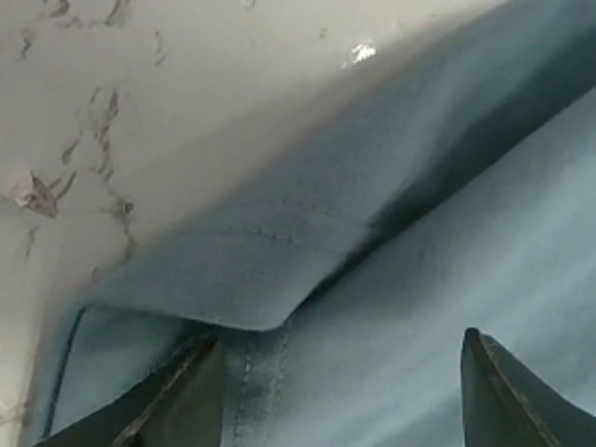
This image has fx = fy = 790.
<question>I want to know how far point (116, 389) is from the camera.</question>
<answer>15.4 centimeters</answer>
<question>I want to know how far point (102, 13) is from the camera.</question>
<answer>12.3 centimeters</answer>
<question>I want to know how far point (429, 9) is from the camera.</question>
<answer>15.1 centimeters</answer>
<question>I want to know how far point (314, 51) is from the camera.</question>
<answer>14.4 centimeters</answer>
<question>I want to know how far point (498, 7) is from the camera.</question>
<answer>15.9 centimeters</answer>
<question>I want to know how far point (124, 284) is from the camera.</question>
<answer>14.4 centimeters</answer>
